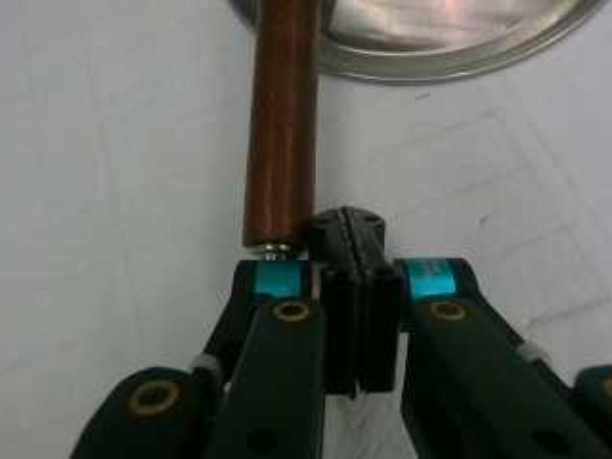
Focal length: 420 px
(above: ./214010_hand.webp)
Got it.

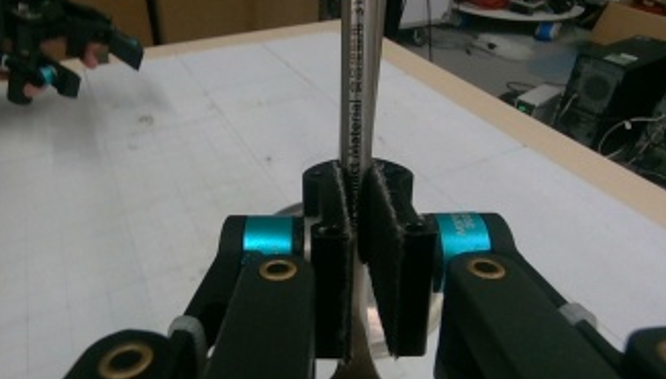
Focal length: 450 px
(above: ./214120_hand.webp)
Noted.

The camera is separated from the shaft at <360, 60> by 8.8 centimetres.
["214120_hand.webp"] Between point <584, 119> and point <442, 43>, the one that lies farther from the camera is point <442, 43>.
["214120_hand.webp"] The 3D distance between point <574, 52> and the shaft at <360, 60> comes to 291.1 centimetres.
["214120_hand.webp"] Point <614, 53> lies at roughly 151.9 centimetres from the camera.
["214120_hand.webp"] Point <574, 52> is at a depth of 255.5 centimetres.
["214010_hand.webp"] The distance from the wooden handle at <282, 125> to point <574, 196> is 8.1 centimetres.
